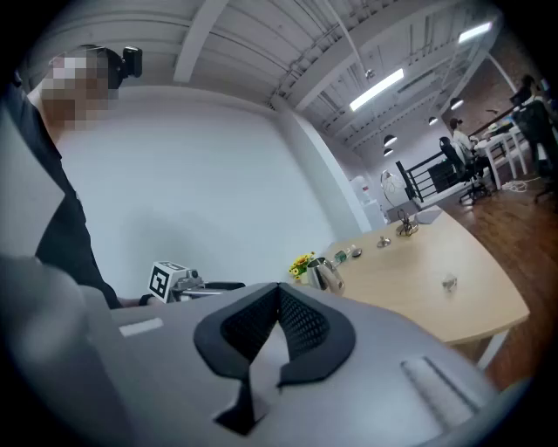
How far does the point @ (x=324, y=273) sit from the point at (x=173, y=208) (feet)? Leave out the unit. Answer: 2.6
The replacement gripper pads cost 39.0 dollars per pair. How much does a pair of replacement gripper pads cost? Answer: 39.0 dollars
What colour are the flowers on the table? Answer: Yellow
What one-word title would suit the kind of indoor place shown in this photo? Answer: Workspace
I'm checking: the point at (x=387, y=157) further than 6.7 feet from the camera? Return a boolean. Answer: True
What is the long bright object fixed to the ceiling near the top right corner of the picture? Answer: It is a ceiling light.
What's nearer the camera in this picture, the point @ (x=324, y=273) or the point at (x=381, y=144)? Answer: point @ (x=324, y=273)
